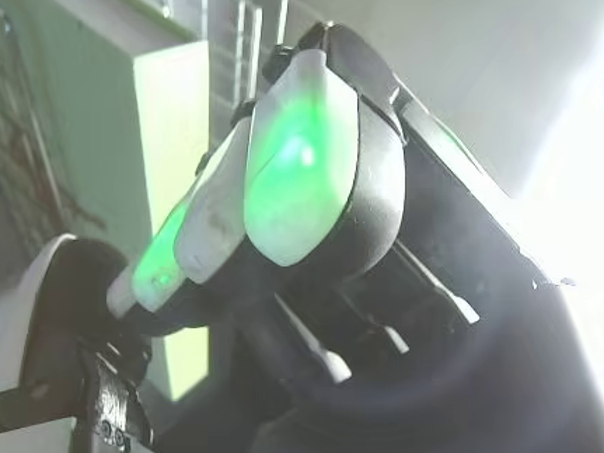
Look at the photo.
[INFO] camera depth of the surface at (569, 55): 34.5 cm
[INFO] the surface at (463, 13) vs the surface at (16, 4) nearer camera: The surface at (16, 4)
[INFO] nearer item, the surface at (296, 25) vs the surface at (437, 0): The surface at (437, 0)
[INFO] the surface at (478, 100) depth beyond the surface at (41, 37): 20.8 cm
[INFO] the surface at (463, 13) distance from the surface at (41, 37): 30.6 cm
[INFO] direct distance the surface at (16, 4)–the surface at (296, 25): 28.2 cm
